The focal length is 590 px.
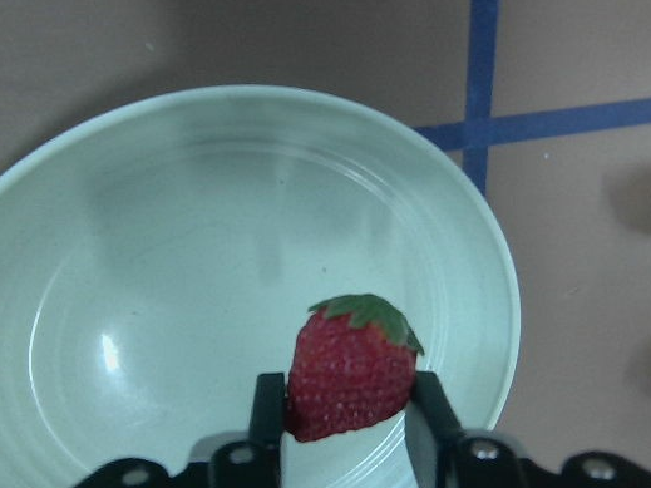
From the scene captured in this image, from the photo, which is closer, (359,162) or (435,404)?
(435,404)

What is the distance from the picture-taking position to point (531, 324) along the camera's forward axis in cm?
24.9

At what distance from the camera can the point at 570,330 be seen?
0.257m

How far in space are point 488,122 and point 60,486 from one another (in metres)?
0.195

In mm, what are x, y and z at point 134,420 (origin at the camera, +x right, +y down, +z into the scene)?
(-67, 62, 202)

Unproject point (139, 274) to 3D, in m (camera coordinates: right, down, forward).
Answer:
(-0.059, 0.010, 0.184)

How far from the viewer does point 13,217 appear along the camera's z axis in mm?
152

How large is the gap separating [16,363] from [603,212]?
221 mm

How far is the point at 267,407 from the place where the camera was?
0.132 metres

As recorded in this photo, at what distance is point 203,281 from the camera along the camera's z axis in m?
0.192

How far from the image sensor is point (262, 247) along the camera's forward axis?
0.194 meters

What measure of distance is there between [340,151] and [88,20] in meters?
0.079

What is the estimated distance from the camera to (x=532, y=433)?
0.276 metres

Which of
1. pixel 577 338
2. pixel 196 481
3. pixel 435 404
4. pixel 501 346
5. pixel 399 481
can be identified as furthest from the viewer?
pixel 577 338

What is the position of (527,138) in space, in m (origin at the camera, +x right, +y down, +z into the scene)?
(0.072, -0.038, 0.215)

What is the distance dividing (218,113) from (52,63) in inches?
1.93

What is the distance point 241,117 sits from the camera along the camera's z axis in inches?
6.40

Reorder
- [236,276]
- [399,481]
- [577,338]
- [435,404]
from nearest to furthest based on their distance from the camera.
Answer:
[435,404] < [236,276] < [399,481] < [577,338]

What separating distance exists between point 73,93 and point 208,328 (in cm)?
8.5

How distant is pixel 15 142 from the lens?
0.542ft

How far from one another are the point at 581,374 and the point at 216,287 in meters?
0.176

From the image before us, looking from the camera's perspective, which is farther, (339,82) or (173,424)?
(173,424)

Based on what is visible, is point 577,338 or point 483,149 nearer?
point 483,149
